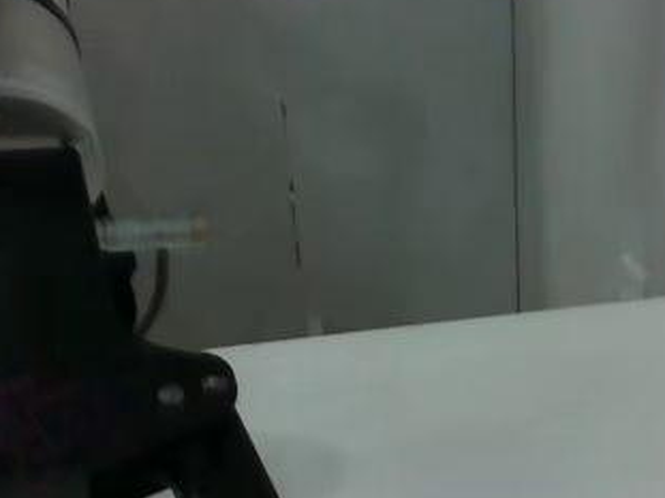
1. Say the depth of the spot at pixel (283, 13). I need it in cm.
about 191 centimetres
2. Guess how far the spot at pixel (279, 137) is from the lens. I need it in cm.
about 198 centimetres
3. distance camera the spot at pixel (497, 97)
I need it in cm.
about 196 centimetres
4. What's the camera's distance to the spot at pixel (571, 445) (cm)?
about 60 centimetres
